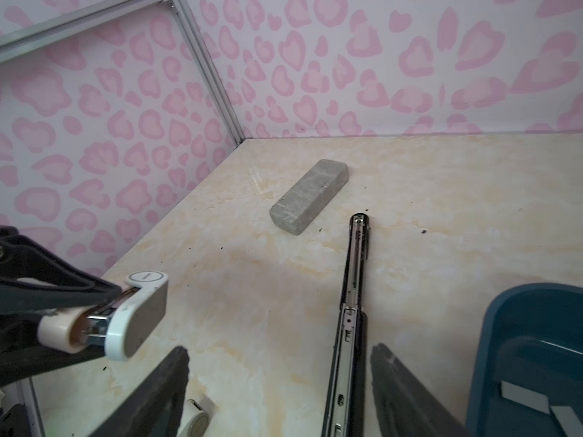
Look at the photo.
Query: Please tell me the depth of the marbled table at pixel 460,211 as seen from the camera. In cm, please. Tell me briefly.
Result: About 35.6 centimeters from the camera.
Query: Given the grey block at pixel 309,195 and the blue tray at pixel 489,341, return the one closer to the camera. Tell me briefly.
Result: The blue tray is closest.
Query: Can you see whether the drawer slide at pixel 353,295 or the spot at 2,299 is farther from the camera? Tell me briefly.
Result: It's the drawer slide at pixel 353,295.
Query: How far are the marbled table at pixel 460,211 and the grey block at pixel 309,195 from each other? In cm, please. Tell me briefly.
Result: The distance is about 21.8 centimeters.
Query: Tell me how far into the scene the spot at 542,120 sits, measured from the camera. In cm, please. Tell me briefly.
Result: Roughly 42.8 centimeters.
Query: I want the one farther from the camera, the spot at 535,309 or the spot at 363,86. Tell me briefly.
Result: The spot at 363,86 is the farther one.
Query: Which of the spot at 532,243 and the spot at 120,55 is the camera farther from? Tell me briefly.
Result: The spot at 120,55.
Query: Q: distance between the blue tray at pixel 489,341 and the spot at 542,125? In cm, please. Tell me briefly.
Result: My estimate is 42.9 centimeters.
